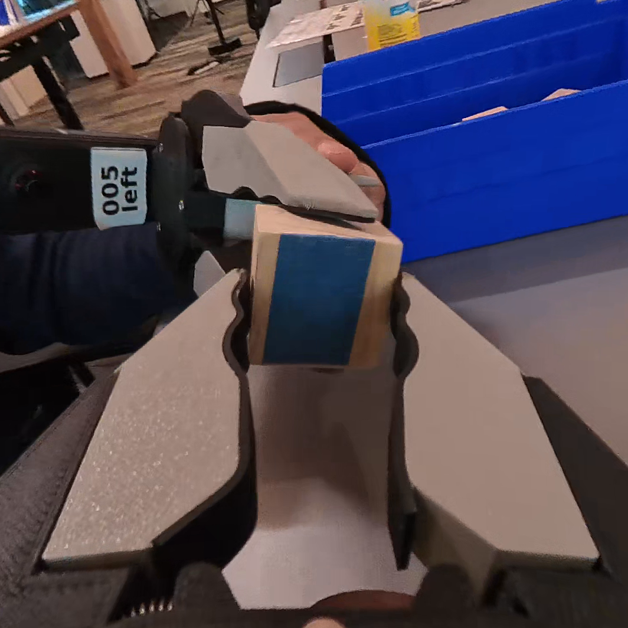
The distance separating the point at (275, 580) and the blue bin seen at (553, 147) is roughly 0.293 m.
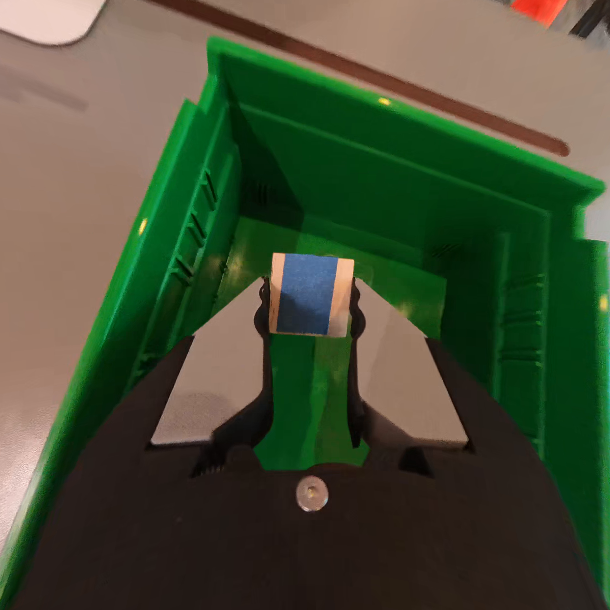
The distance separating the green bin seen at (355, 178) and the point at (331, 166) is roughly 0.018 m.
